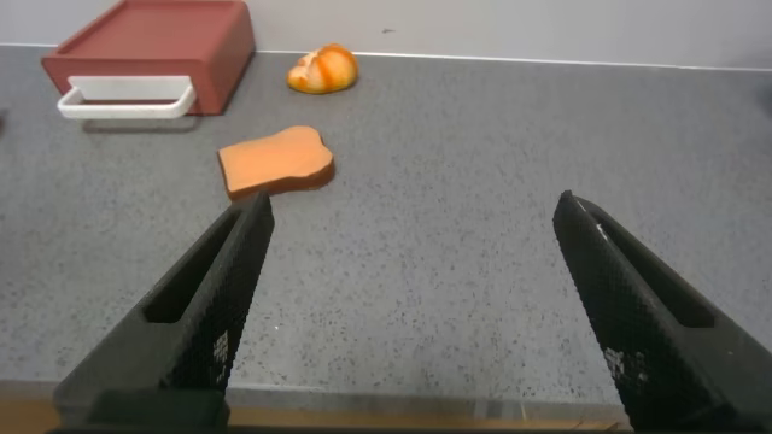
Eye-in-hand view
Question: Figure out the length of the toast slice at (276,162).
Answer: The overall length of the toast slice at (276,162) works out to 5 inches.

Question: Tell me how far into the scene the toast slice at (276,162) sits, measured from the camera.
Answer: Looking through the camera, the toast slice at (276,162) is about 17 inches away.

